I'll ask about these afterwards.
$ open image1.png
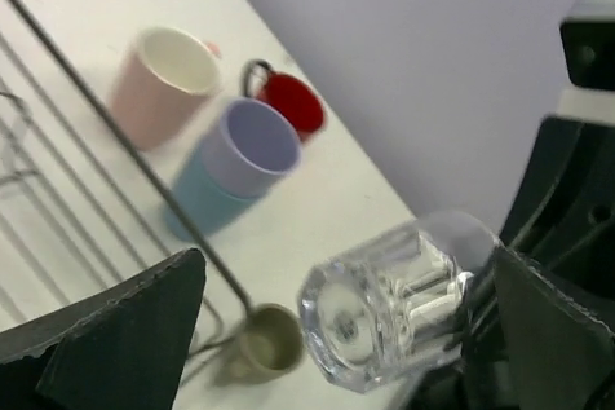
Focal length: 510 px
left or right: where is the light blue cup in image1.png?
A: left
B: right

A

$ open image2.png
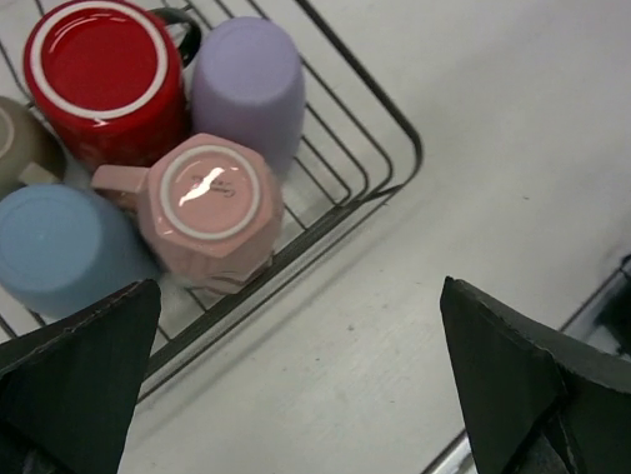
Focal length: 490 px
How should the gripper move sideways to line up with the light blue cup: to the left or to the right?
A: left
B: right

A

